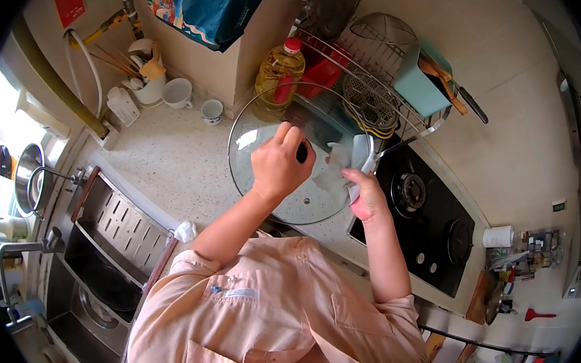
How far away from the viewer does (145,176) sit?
19.09 inches

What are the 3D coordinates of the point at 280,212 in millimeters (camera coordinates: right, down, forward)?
(-26, 86, 574)

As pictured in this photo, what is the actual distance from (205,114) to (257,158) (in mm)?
324

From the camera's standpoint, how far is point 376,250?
0.331 metres

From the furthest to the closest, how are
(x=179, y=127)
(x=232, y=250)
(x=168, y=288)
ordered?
(x=179, y=127) > (x=232, y=250) > (x=168, y=288)

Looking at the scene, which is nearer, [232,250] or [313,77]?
[232,250]

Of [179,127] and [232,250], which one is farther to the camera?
[179,127]

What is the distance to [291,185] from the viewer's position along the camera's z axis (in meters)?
0.303

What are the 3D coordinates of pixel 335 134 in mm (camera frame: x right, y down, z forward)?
(159, -169, 730)

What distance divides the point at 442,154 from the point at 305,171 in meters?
0.826

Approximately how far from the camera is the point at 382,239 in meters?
0.323

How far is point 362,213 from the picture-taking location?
0.339m

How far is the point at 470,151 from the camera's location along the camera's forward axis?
680 mm

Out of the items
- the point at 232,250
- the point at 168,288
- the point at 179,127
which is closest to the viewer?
the point at 168,288

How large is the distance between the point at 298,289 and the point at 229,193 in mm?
347

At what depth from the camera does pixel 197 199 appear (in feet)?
1.703

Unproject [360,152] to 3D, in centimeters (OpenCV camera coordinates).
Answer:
(11.7, -4.9, 33.7)

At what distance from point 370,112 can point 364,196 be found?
14.18 inches

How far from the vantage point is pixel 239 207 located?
31.6cm

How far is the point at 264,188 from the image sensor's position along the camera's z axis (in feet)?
1.017

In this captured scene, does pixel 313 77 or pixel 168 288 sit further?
pixel 313 77

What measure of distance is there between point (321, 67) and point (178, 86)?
41.1 centimetres

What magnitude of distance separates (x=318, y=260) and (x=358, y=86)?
520 mm
